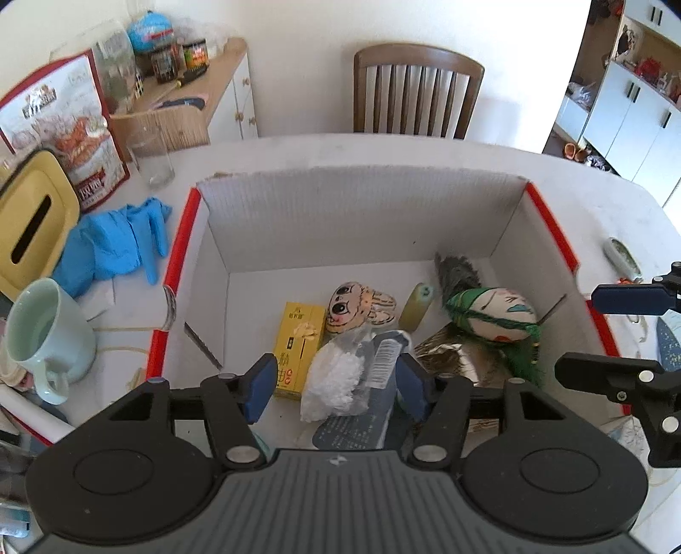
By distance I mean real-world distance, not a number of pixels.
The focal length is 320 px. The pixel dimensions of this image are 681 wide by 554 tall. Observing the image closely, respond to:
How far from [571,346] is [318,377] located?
188 mm

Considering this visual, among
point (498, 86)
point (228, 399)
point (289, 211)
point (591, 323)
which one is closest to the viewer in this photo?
point (228, 399)

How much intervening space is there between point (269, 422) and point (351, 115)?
109.8 cm

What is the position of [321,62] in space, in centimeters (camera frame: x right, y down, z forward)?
(-5.2, -72.7, 86.9)

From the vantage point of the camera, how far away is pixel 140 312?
274 millimetres

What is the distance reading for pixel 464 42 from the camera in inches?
32.00

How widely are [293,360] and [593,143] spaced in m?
2.933

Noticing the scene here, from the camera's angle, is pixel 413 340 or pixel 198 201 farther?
pixel 413 340

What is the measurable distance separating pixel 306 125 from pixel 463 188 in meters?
0.985

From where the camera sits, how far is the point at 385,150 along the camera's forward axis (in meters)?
0.432

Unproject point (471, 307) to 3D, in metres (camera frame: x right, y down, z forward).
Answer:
(0.100, 0.018, 0.223)

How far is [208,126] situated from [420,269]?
0.414m

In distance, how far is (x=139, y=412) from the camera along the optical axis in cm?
7.4

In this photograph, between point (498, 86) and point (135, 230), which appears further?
point (498, 86)

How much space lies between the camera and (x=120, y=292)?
0.286 m

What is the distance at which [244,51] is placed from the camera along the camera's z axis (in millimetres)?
740

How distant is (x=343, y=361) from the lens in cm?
20.7

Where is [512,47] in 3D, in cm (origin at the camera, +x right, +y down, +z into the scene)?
(65.1, -88.0, 80.7)

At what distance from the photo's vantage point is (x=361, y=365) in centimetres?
20.0

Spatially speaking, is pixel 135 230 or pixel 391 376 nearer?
pixel 391 376

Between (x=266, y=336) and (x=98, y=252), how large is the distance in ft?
0.702

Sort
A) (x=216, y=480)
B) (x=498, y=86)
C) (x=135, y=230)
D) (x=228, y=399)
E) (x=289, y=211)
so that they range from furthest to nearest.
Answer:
(x=498, y=86)
(x=135, y=230)
(x=289, y=211)
(x=228, y=399)
(x=216, y=480)

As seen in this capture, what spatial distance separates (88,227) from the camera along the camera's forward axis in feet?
0.895
